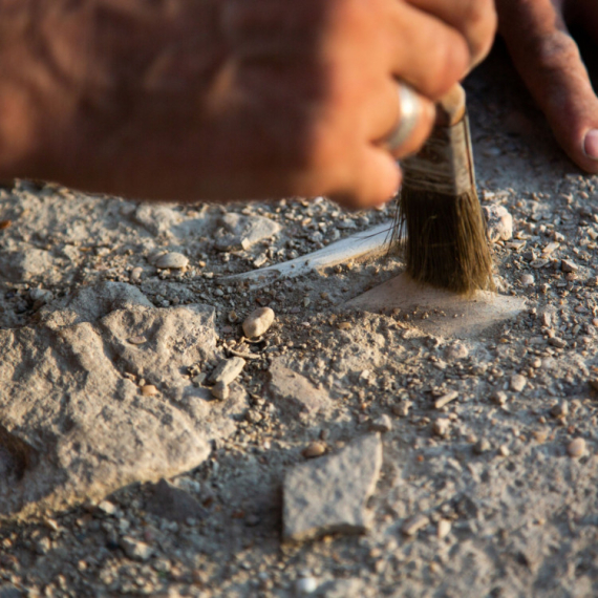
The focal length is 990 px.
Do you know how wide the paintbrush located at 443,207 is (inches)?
~1.2 inches
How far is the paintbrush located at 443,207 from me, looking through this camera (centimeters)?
~37.8 centimeters
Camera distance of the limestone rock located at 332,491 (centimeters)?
~32.5 centimeters
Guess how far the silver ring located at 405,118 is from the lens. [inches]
~11.9 inches
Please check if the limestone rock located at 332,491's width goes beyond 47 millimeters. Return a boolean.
False
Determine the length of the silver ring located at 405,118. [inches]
~0.8 inches
